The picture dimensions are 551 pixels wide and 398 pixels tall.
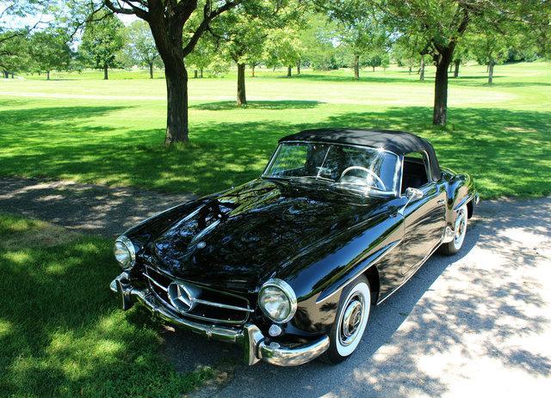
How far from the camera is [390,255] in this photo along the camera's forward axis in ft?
12.4

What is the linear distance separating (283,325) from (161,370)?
0.97 m

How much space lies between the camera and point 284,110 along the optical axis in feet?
79.1

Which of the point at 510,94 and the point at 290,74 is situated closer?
the point at 510,94

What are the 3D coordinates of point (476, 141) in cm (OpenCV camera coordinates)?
(615, -177, 1400)

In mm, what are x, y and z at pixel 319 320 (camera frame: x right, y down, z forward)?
(291, 798, 3008)

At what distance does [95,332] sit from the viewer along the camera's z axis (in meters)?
3.64

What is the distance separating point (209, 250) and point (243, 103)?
24015 mm

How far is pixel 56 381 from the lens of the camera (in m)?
3.06

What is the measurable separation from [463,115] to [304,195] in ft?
60.5

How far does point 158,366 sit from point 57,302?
142 cm

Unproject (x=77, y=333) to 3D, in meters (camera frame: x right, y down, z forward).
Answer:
(-1.56, 1.06, 3.61)

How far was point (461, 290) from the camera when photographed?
4.55 meters

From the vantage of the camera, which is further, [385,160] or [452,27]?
[452,27]

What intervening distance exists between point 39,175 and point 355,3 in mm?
7778

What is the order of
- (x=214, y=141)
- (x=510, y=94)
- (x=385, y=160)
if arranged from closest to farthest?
(x=385, y=160)
(x=214, y=141)
(x=510, y=94)

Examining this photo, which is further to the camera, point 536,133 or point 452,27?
point 536,133

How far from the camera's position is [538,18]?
828 centimetres

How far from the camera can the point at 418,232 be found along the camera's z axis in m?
4.32

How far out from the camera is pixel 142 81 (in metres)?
60.3

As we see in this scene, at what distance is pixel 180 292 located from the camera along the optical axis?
3.29 metres

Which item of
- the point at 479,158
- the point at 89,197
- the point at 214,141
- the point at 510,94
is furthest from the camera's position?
the point at 510,94

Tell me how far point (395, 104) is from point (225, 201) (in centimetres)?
2427
